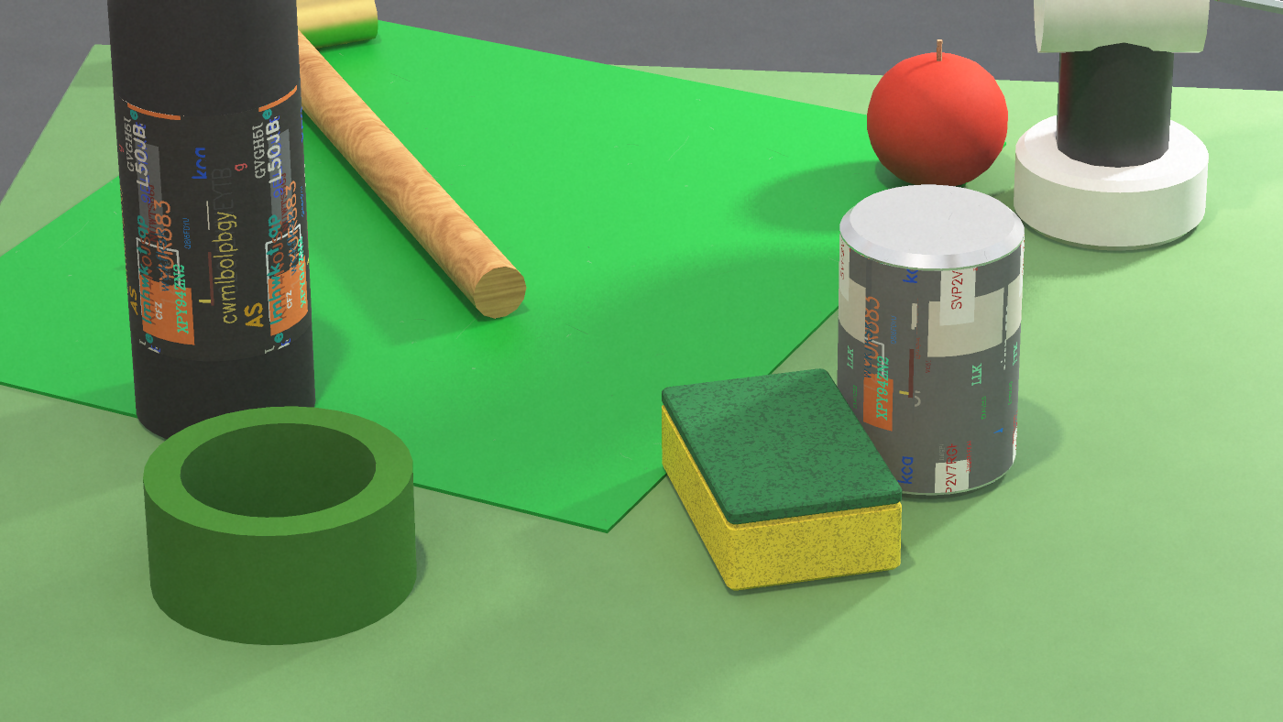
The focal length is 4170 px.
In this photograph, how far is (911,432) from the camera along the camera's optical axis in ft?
5.50

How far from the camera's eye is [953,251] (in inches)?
64.78

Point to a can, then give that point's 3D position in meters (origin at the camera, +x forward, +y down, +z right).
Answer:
(933, 333), at (1.654, -0.011, 0.116)

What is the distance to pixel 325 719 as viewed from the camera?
1.55 metres

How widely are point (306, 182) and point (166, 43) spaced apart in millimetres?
317

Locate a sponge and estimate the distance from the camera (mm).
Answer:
(781, 479), 1630 mm

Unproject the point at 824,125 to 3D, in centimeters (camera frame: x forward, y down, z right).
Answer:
(202.0, -11.4, 8.9)

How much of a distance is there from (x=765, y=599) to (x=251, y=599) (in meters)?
0.20

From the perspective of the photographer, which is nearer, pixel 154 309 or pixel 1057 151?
pixel 154 309

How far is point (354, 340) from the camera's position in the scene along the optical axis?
1.82 m

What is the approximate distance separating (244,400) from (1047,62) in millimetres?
2196

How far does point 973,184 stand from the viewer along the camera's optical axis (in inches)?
77.24

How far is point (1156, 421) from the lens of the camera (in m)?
1.75

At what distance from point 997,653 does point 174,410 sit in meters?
0.37

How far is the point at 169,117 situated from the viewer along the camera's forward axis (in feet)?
5.47

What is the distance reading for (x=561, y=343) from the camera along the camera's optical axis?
71.47 inches

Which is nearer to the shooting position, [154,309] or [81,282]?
[154,309]

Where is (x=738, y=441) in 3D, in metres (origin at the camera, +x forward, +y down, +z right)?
(1.659, 0.032, 0.038)
